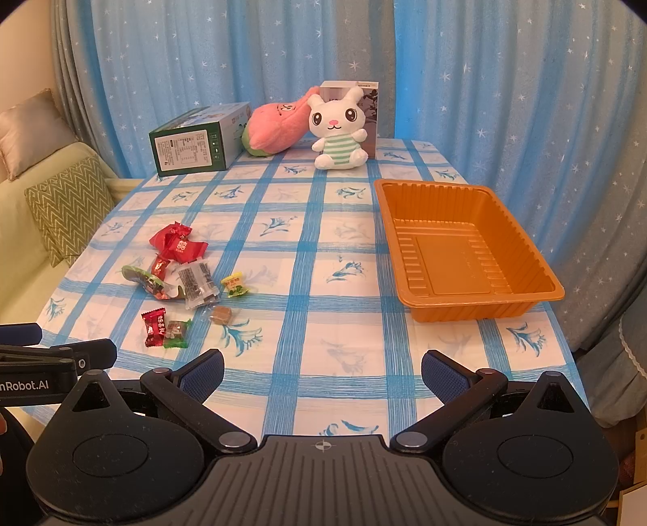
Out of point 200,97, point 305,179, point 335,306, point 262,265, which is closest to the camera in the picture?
point 335,306

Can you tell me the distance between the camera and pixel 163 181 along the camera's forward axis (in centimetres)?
64.9

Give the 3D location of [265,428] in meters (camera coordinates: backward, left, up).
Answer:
(-0.256, 0.053, -0.137)

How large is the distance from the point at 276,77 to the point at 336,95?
1.173 feet

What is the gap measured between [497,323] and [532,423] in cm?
32.3

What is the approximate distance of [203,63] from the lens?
2.542ft

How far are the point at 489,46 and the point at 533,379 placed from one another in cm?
81.9

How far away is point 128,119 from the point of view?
1037 millimetres

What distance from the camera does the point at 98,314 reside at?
13.90 inches

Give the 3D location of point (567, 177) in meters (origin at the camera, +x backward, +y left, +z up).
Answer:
(-0.700, -0.792, 0.335)

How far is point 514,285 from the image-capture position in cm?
36.0

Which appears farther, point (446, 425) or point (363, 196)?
point (363, 196)

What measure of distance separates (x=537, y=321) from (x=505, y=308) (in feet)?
0.248

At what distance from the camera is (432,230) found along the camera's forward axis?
0.469m

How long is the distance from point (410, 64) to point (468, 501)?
95.0 cm

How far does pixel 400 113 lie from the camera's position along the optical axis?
793 millimetres

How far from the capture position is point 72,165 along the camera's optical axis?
93.3 cm

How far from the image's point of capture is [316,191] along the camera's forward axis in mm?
565

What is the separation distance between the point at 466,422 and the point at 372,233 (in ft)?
1.376

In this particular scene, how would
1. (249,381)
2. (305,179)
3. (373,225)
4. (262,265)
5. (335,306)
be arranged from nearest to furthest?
(249,381) → (335,306) → (262,265) → (373,225) → (305,179)

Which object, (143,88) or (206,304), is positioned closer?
(206,304)

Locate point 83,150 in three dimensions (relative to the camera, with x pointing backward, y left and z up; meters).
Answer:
(-1.020, 1.154, 0.628)

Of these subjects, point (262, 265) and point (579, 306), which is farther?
point (579, 306)
